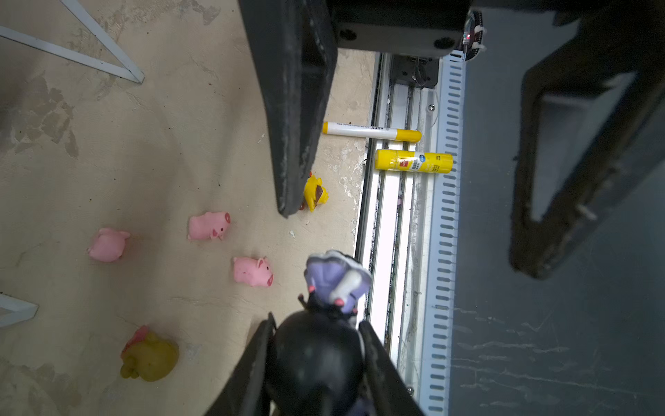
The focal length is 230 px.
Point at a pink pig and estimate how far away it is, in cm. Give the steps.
Position in the image: (253, 272)
Endpoints: (233, 271), (271, 271)
Apparent span = 271 - 233 = 38 px
True span ≈ 4.1 cm
Depth = focal length * true span / apparent span = 230 * 4.1 / 38 = 24.8 cm
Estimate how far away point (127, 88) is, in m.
0.310
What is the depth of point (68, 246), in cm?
27.5
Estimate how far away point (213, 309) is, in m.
0.278
